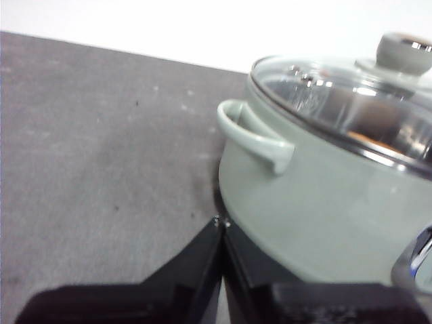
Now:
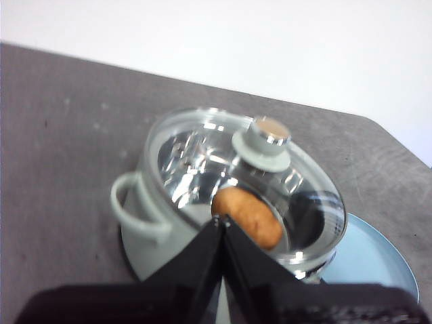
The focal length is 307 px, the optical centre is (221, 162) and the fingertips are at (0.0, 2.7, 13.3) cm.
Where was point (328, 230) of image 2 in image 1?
out of view
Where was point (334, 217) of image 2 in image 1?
out of view
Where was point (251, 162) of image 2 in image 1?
[387, 81]
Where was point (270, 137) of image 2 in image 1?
[415, 43]
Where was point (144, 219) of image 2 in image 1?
[261, 135]
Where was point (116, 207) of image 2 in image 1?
[224, 120]
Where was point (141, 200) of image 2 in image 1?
[252, 124]
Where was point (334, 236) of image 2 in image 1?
out of view
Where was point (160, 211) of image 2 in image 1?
[278, 130]
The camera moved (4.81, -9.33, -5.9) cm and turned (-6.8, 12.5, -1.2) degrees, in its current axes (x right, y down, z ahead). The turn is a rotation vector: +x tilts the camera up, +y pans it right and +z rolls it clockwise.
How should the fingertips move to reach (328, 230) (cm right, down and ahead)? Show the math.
In image 1: out of view, so can't triangulate
Depth by eye ≈ 34.8 cm
Right of the camera ≈ 12.0 cm
Down from the camera ≈ 7.6 cm
From the fingertips = (right, down, depth) − fingertips = (12.0, 7.6, 34.8) − (0.0, 2.7, 13.3) = (12.0, 4.9, 21.5) cm
Between the fingers? no
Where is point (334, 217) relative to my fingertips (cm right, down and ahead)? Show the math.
In image 1: out of view, so can't triangulate
Depth by eye ≈ 36.2 cm
Right of the camera = (x − centre x) × depth ÷ focal length = (334 − 221) × 36.2 ÷ 307 = 13.3 cm
Down from the camera = (y − centre y) × depth ÷ focal length = (217 − 162) × 36.2 ÷ 307 = 6.5 cm
From the fingertips = (right, down, depth) − fingertips = (13.3, 6.5, 36.2) − (0.0, 2.7, 13.3) = (13.3, 3.8, 22.9) cm
Between the fingers? no
